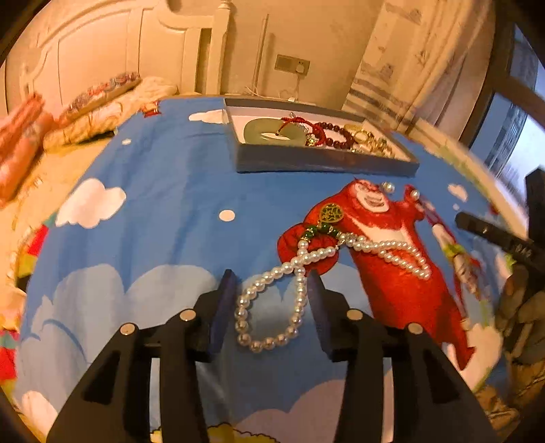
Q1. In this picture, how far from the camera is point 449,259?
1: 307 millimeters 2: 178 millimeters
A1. 2

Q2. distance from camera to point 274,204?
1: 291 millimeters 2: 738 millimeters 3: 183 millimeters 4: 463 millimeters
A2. 3

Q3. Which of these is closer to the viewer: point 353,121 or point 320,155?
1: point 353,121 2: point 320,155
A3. 2

